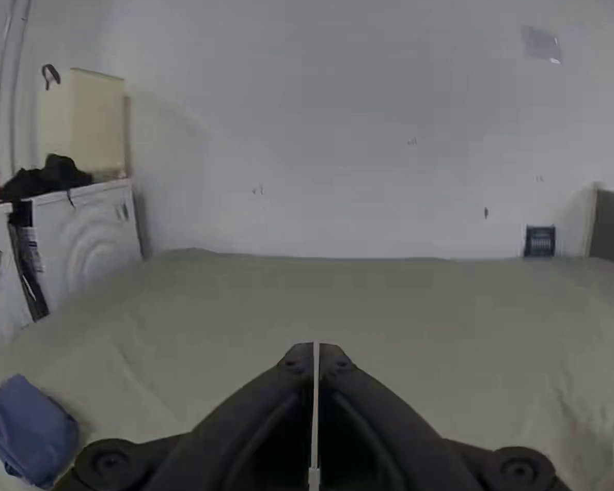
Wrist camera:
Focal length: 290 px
Q: How far does the camera sit from pixel (339, 195)?
A: 1174 millimetres
Q: Identify whichever of pixel (258, 80) and pixel (105, 397) lies farther from the camera.
A: pixel (258, 80)
Q: Compute the depth of pixel (146, 227) in camera coordinates.
A: 1387 millimetres
Q: distance from camera to pixel (471, 268)?
A: 968 millimetres
Q: How much distance separates the camera from pixel (337, 281)?
A: 932 millimetres
Q: Where along the depth axis is pixel (547, 291), counting from the camera?
A: 707 millimetres
